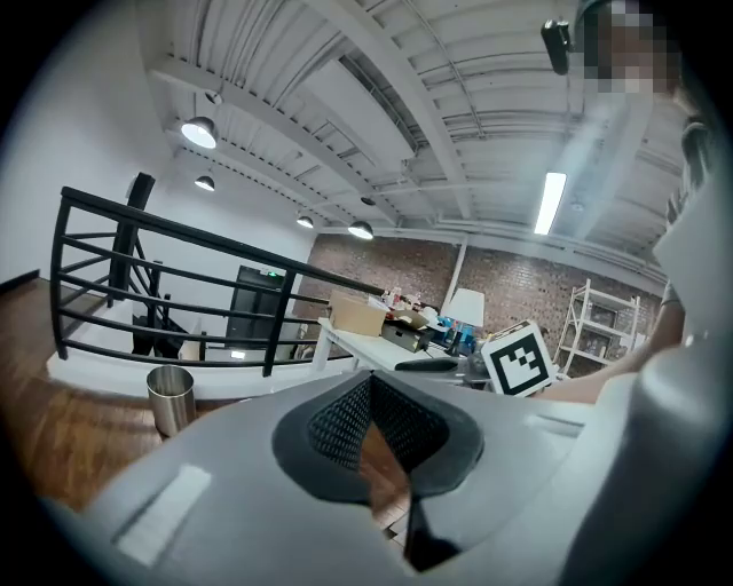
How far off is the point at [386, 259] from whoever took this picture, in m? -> 4.527 m or so.
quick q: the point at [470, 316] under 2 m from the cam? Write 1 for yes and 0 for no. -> 1
